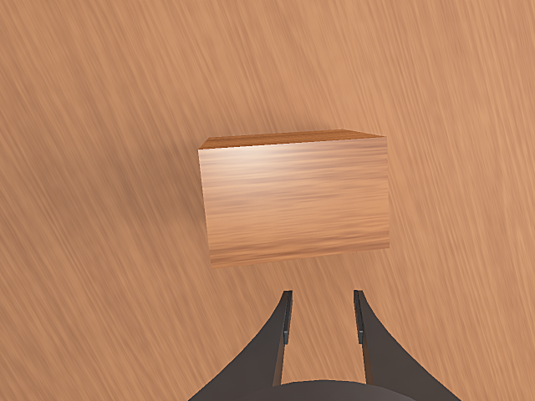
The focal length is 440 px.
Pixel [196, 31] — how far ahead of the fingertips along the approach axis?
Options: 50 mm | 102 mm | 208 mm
50 mm
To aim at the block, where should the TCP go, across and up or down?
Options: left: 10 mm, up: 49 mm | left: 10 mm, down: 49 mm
left: 10 mm, up: 49 mm
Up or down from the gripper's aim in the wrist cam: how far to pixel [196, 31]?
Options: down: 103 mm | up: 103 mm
up: 103 mm
